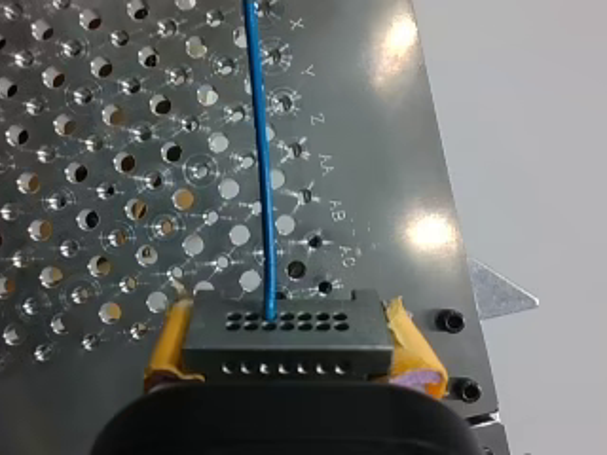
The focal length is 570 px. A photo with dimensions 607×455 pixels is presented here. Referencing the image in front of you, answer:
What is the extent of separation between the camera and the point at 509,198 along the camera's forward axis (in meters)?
0.266

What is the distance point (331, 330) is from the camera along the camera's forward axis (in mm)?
112

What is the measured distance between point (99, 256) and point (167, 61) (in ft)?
0.282

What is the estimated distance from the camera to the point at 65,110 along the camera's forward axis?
234mm

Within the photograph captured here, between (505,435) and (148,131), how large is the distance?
198 mm

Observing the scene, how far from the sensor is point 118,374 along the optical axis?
0.234 meters

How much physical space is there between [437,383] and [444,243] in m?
0.140

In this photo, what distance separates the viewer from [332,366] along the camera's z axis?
10.8cm

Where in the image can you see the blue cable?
(262,171)

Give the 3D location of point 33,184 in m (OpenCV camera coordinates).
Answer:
(-0.112, -0.018, 0.232)

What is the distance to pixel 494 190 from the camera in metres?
0.266

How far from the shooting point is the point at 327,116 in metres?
0.243

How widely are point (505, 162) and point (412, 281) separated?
7.2 centimetres

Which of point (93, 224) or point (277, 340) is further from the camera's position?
point (93, 224)

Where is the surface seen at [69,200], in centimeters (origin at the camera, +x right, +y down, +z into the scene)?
(-9.7, -1.1, 23.3)

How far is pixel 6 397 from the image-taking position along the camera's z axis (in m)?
0.231

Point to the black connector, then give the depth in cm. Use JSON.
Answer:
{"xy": [289, 334], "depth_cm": 11.1}

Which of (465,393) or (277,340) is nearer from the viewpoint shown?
(277,340)

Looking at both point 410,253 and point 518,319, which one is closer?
point 410,253
